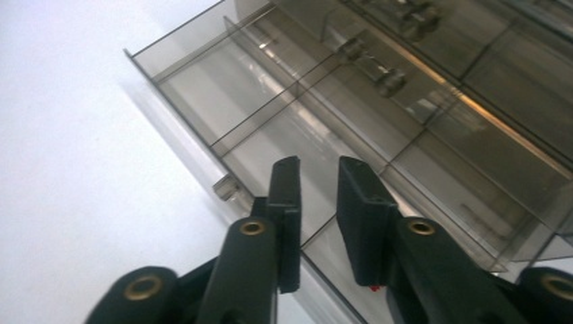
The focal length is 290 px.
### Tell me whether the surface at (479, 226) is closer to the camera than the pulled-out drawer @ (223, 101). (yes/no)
Yes

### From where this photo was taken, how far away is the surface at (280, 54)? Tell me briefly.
I'd estimate 8.2 inches.

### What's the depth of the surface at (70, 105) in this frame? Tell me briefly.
Approximately 7.5 inches.

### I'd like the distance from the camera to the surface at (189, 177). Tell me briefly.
Around 6.8 inches.

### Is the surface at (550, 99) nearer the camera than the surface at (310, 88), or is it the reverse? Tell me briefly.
The nearer one is the surface at (550, 99).

